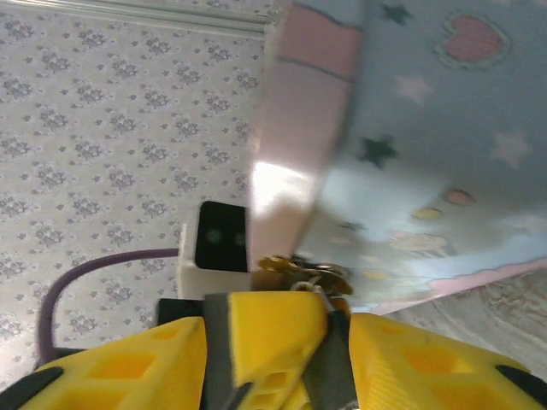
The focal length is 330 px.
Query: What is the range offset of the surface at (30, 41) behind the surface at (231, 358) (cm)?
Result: 53.3
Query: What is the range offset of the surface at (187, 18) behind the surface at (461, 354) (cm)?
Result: 64.6
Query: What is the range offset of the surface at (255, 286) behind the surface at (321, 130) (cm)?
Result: 8.6
